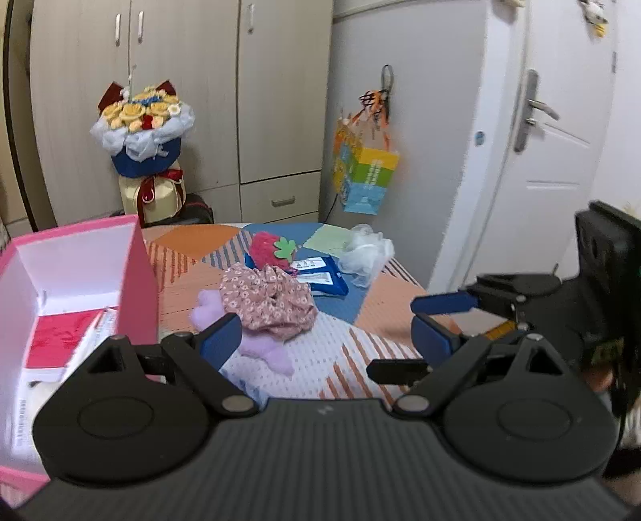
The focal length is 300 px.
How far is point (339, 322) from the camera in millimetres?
343

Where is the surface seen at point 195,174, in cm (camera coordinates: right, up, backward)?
(-44.2, 25.0, -94.3)

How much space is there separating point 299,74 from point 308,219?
0.622 metres

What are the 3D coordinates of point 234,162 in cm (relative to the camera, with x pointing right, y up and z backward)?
(-31.9, 30.0, -100.0)

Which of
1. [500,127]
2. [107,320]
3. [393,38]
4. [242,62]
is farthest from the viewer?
[242,62]

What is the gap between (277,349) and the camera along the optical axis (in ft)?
0.939

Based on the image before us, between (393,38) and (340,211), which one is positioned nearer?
(393,38)

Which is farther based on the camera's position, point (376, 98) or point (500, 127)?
point (376, 98)

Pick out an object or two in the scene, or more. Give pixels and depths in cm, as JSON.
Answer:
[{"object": "crumpled pink floral cloth", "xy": [268, 299], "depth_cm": 27.7}]

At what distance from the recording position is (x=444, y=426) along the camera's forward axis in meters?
0.050

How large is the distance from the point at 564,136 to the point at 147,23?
134.3cm

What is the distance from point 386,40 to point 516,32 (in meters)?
0.401

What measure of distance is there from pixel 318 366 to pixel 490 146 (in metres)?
0.613

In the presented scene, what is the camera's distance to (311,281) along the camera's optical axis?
0.362m

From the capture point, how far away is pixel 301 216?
4.234 ft

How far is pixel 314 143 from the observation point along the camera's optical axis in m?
1.130

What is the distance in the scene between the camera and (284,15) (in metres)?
0.785

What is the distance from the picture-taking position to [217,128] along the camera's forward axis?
0.900 meters
